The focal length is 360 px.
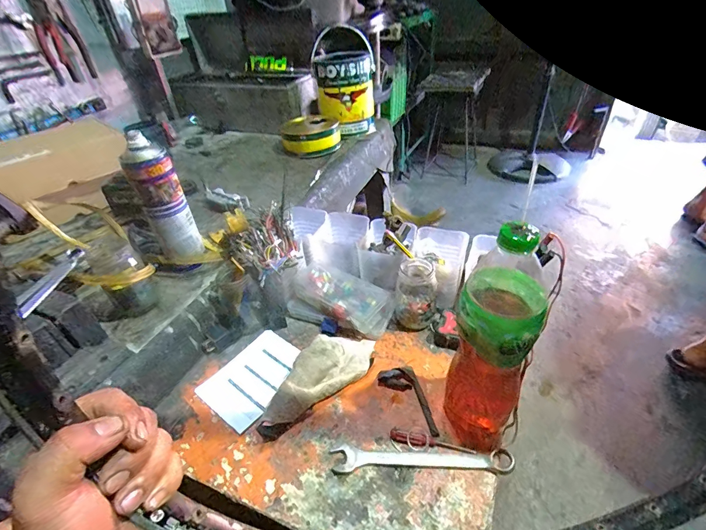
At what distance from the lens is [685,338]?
3.596 ft

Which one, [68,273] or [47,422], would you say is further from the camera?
[68,273]

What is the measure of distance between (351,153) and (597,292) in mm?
988

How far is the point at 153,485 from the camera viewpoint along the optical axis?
0.258m

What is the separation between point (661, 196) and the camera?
1.748 metres

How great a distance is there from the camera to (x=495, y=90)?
2.143m

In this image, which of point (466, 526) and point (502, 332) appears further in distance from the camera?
point (466, 526)

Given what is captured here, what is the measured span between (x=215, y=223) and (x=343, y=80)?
556 mm

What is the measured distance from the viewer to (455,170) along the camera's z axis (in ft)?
6.519

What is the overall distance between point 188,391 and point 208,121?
91.0 cm

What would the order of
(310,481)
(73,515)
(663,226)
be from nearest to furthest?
(73,515)
(310,481)
(663,226)

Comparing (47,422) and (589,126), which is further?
(589,126)

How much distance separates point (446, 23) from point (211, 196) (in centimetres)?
174.3

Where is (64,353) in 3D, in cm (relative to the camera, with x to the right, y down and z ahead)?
(-34.8, 10.7, 44.0)

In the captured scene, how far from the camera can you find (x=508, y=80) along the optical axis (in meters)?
2.113

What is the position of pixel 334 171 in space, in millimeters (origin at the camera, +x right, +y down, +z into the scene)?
(-48, -238, 928)

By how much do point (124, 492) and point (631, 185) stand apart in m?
2.287

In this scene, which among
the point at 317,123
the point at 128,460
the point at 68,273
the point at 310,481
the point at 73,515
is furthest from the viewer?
the point at 317,123

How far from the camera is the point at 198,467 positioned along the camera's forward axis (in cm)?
43.5

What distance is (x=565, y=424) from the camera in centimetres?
92.8

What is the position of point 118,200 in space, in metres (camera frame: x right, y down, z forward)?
(-0.454, -0.125, 0.708)

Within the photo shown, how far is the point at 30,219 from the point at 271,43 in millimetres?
914

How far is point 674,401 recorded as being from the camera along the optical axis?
93.9cm
